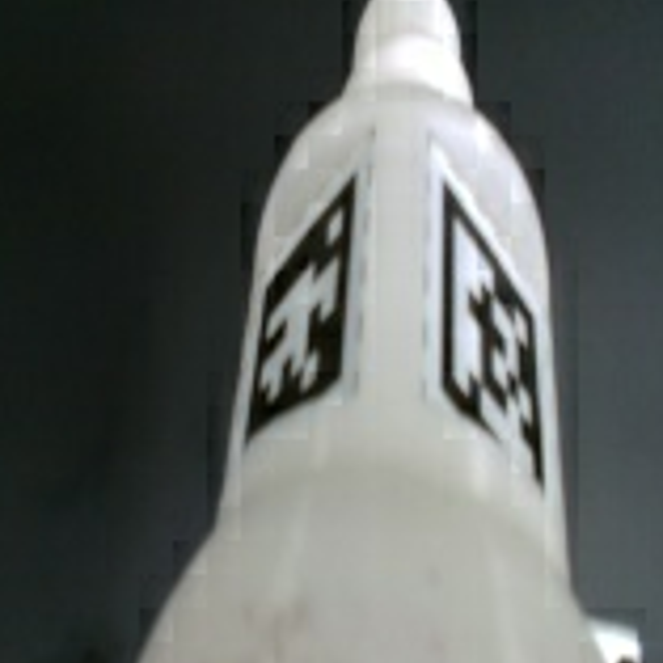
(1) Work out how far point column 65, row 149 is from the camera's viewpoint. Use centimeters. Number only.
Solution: 20.2
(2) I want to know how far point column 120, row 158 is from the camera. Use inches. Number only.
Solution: 8.1
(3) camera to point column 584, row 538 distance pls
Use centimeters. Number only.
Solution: 21.7
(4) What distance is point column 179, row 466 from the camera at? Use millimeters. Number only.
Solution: 194
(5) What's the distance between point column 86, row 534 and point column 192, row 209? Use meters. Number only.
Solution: 0.063
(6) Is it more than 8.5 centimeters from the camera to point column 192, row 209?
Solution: Yes.
